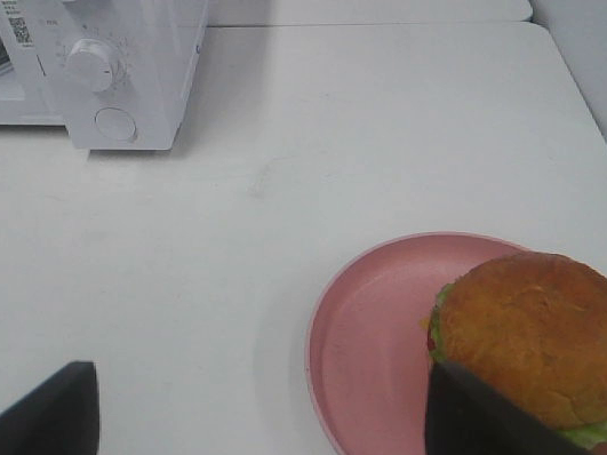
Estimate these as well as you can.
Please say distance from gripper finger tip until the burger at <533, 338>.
21.5 cm.
